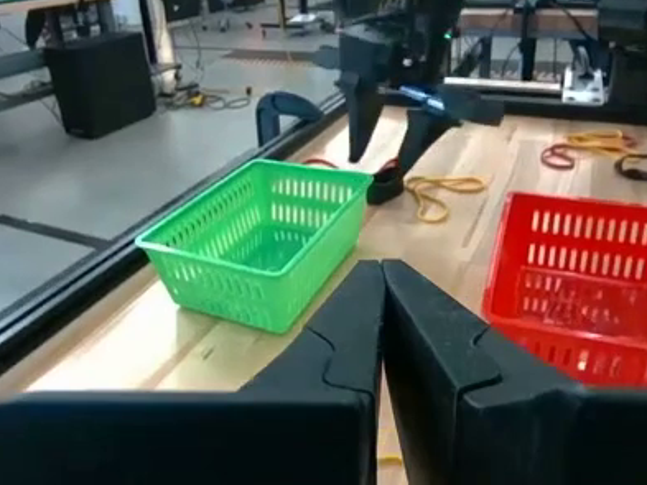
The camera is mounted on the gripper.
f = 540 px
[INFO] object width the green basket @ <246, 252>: 168 mm
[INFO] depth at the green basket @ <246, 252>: 435 mm
